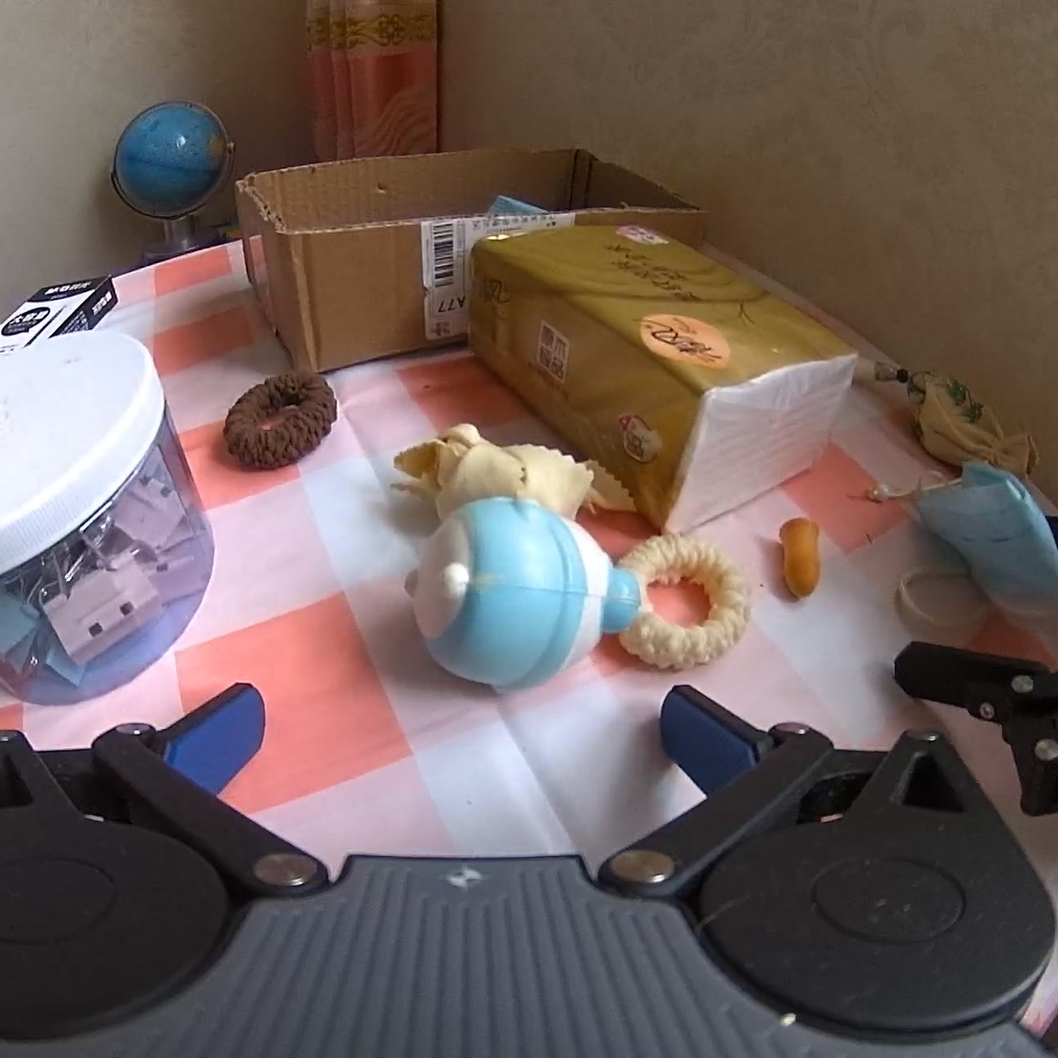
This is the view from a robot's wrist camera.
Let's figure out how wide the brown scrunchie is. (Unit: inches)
1.8 in
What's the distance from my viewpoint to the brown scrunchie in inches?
9.1 in
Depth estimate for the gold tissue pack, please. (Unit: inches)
6.6 in
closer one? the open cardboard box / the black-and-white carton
the open cardboard box
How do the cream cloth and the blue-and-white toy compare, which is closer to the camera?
the blue-and-white toy
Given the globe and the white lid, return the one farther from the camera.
the globe
